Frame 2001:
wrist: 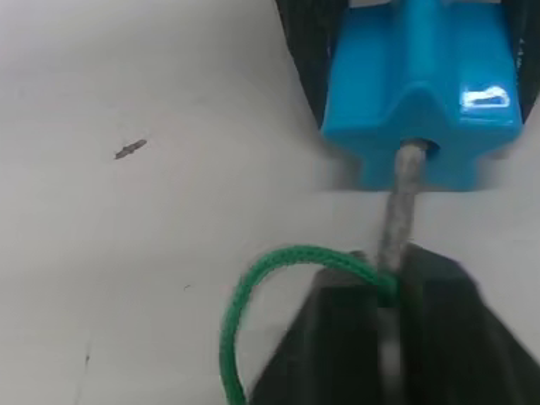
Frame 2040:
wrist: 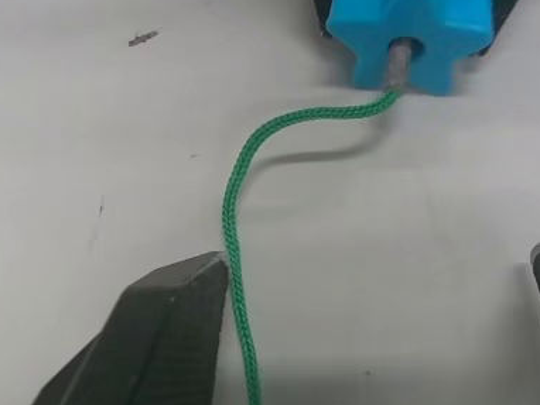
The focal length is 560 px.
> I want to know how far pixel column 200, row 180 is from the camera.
It's 11.7 centimetres away.
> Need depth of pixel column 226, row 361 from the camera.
Estimated at 10.1 centimetres.
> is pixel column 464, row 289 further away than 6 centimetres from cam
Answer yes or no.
yes
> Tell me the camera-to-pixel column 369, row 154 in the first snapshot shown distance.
It's about 9.7 centimetres away.
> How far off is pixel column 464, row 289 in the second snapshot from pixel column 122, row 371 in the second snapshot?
Looks like 6.6 centimetres.
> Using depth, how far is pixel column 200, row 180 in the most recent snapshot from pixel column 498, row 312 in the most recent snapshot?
About 6.4 centimetres, straight-line.
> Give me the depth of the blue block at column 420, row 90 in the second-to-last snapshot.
Somewhere near 8.5 centimetres.
